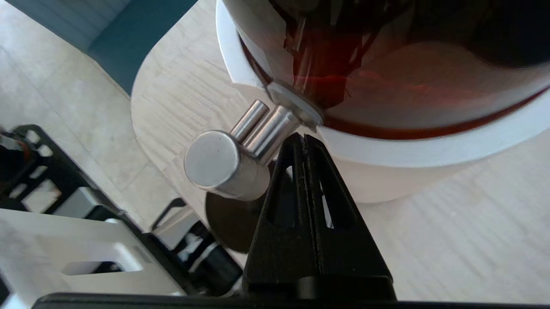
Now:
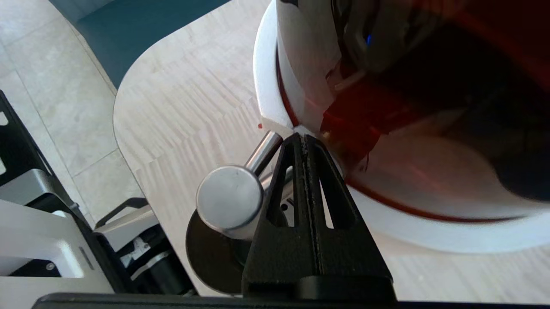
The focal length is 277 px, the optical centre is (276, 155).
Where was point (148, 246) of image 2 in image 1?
[200, 239]
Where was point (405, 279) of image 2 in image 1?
[436, 216]
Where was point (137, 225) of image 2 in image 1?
[185, 222]
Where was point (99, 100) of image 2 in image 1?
[126, 117]
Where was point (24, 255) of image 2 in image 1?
[92, 259]
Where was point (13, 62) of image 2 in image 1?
[49, 102]
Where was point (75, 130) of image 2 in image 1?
[113, 149]
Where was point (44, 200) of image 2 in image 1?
[96, 212]
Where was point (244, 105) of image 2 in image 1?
hidden
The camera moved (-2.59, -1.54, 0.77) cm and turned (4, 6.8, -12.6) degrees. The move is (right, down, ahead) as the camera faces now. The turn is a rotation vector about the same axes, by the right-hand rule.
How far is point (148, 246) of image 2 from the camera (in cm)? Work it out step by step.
Match in image 1: (200, 239)
Lens distortion: small
Corrected for the turn = (200, 239) rotated by (-4, -6.8, 12.6) degrees = (141, 241)
Shift in x = 141 - 148 = -7 px, too small to triangulate
Depth by eye: about 89.8 cm
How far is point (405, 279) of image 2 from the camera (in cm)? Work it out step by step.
Match in image 1: (436, 216)
Lens distortion: small
Corrected for the turn = (436, 216) rotated by (-4, -6.8, 12.6) degrees = (380, 262)
Shift in x = 380 - 405 = -25 px
Pixels from centre = 380 - 276 = 104 px
Depth = (focal length * move right - pixels from centre * move ahead) / shift = (277 * (-2.59) - 104 * 0.77) / (-25) = (-717.43 - 80.08) / (-25) = -797.51 / (-25) = 31.9 cm
